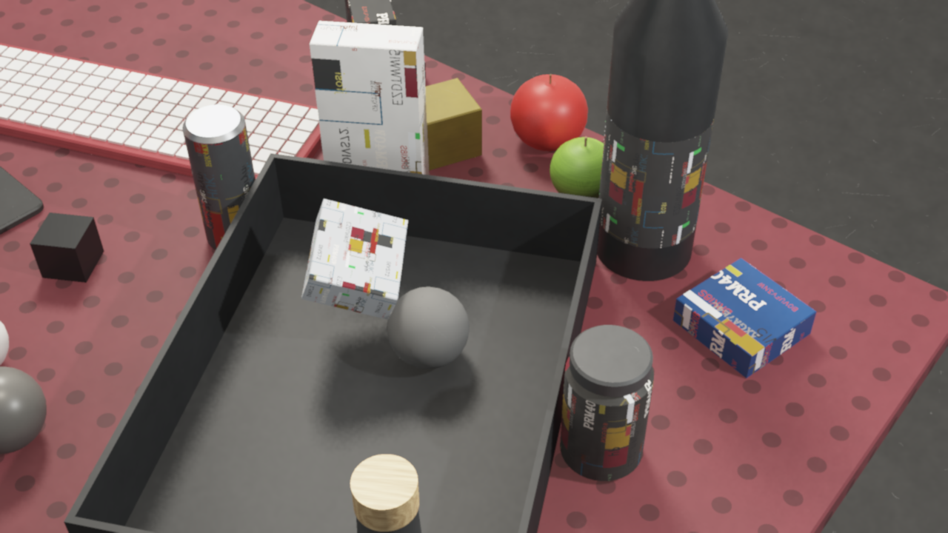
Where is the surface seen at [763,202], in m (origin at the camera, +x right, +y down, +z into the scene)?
(0.503, -0.112, 2.053)

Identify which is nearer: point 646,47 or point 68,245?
point 646,47

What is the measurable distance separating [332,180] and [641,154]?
284mm

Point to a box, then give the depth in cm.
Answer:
(743, 317), 97.3 cm

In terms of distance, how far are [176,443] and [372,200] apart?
28.3 centimetres

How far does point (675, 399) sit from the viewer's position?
3.107ft

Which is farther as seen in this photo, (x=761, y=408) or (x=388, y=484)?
(x=761, y=408)

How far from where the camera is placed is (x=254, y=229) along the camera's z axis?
40.68 inches

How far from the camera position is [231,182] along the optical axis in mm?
1013

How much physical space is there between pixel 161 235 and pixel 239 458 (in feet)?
0.92

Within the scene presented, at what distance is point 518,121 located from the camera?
1.15 meters

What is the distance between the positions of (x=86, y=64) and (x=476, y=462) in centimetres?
66.6

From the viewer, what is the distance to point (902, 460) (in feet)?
5.42

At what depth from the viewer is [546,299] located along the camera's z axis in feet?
3.36

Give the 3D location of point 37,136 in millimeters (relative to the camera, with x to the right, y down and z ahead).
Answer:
(-439, -131, 1187)

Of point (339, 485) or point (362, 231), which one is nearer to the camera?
point (339, 485)

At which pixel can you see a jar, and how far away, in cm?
(606, 402), 82.2 cm

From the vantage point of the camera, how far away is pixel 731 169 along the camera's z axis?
6.947 feet

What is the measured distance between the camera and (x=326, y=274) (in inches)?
36.19
